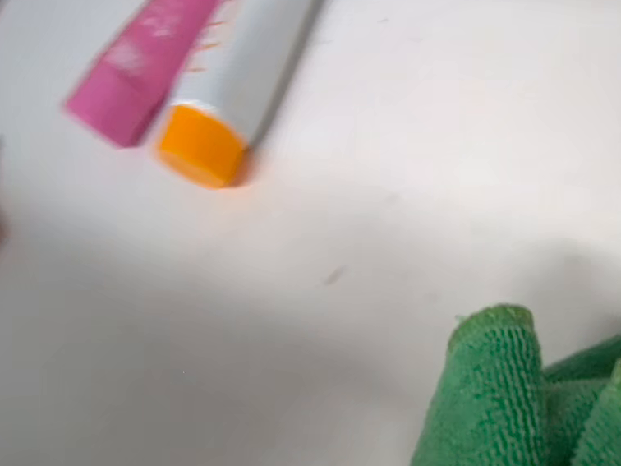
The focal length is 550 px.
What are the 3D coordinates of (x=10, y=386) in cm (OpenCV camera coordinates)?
(-13.0, 6.9, 29.7)

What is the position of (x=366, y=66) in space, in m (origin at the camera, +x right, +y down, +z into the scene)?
(0.021, -0.051, 0.198)

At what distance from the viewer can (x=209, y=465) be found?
191 millimetres

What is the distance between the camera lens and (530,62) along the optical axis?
0.148 metres

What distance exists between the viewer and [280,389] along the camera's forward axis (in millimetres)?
178

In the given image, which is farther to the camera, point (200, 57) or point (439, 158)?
point (200, 57)

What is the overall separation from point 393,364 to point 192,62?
0.478 feet

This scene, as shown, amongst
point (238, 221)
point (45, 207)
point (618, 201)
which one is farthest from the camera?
point (45, 207)

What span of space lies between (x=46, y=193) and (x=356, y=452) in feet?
0.794

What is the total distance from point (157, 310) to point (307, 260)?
0.257ft

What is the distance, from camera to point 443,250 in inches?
5.86

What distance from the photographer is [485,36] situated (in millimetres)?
163

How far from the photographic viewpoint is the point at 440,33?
17.7 centimetres

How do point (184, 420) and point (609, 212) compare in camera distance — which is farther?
point (184, 420)

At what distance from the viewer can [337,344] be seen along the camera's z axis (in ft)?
0.543

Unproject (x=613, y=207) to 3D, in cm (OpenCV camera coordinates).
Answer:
(7.1, -0.7, 12.0)

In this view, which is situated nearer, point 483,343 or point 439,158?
point 483,343

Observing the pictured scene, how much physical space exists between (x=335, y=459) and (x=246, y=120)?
122 millimetres

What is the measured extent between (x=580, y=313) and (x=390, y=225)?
0.063 metres

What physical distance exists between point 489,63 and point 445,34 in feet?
0.073

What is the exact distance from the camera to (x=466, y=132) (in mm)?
156

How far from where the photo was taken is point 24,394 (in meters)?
0.287

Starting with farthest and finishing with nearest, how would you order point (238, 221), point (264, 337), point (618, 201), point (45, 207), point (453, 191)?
point (45, 207) > point (238, 221) > point (264, 337) > point (453, 191) > point (618, 201)
